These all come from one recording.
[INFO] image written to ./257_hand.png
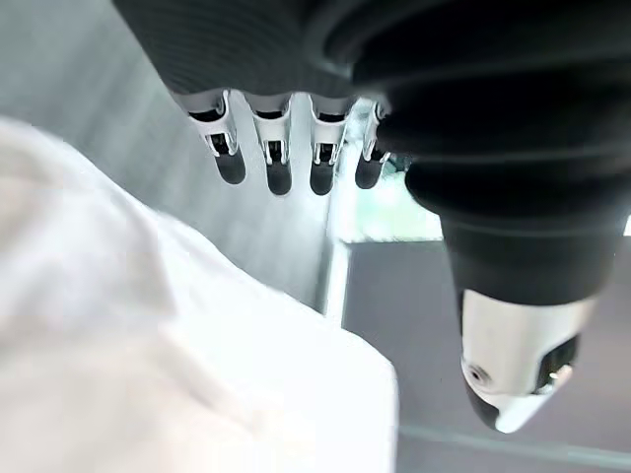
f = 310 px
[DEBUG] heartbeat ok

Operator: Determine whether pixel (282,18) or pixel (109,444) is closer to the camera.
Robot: Pixel (282,18)
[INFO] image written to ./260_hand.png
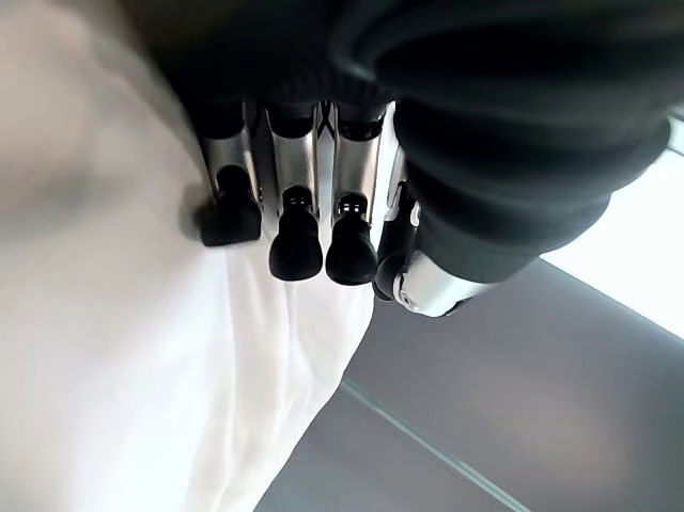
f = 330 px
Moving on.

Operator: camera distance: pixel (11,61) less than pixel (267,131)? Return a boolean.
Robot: True
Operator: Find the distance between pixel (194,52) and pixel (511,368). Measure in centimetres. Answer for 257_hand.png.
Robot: About 11.4 centimetres
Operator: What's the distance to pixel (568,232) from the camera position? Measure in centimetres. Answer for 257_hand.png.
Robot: About 5.7 centimetres
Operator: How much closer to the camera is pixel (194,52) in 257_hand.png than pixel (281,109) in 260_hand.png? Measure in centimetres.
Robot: 4.6 centimetres
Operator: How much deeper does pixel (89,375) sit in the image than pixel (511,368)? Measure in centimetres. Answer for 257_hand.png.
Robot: About 9.5 centimetres
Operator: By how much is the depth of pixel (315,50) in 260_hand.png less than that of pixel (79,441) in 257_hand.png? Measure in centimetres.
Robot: 10.0 centimetres
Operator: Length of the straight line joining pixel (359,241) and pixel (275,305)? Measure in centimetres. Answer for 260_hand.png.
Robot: About 7.6 centimetres
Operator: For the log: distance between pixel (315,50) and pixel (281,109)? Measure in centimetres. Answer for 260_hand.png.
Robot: About 5.0 centimetres
